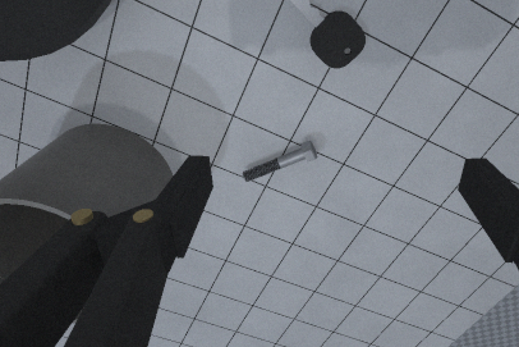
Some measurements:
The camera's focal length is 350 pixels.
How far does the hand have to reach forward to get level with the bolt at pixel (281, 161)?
Estimated 95 mm.

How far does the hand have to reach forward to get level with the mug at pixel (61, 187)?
Estimated 37 mm.

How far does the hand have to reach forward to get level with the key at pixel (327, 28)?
Estimated 101 mm.

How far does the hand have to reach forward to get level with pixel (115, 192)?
Estimated 51 mm.

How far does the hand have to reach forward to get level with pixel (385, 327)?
Estimated 108 mm.

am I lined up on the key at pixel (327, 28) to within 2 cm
Nope

